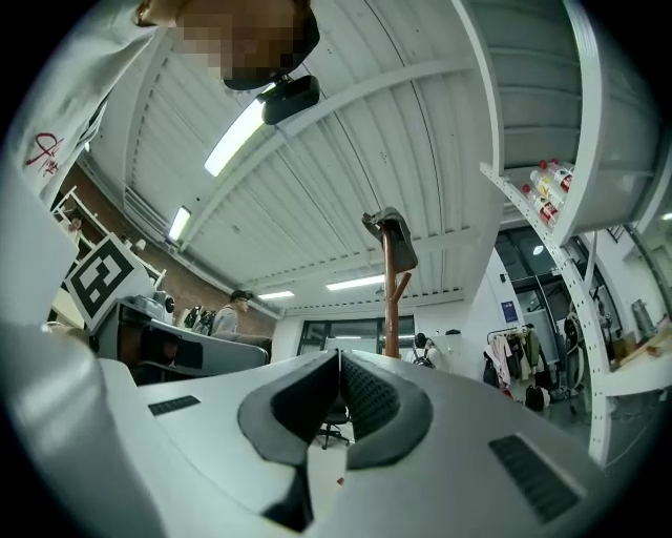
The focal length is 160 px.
Please give distance of the point at column 239, row 165 from the point at column 456, row 303.
A. 8.3 m
B. 29.0 m
C. 4.5 m
D. 15.5 m
Answer:
C.
From this vantage point, how far off is the point at column 456, row 303?
A. 8.6 m
B. 5.1 m
C. 3.0 m
Answer:
C.
Which object lies further away from the lens, the point at column 309, row 189 or the point at column 281, row 280?
A. the point at column 309, row 189
B. the point at column 281, row 280
Answer:
B.
Tell me how far into the scene the point at column 239, row 165 sits, measured from the camera.
A. 1.4 m
B. 1.0 m
Answer:
A.
Quick one: the point at column 372, row 212 nearer the lens than the point at column 276, row 322?
A. No
B. Yes
Answer:
B.
Does the gap between the lens and the point at column 250, row 143 exceed 0.7 m?
A. No
B. Yes
Answer:
B.
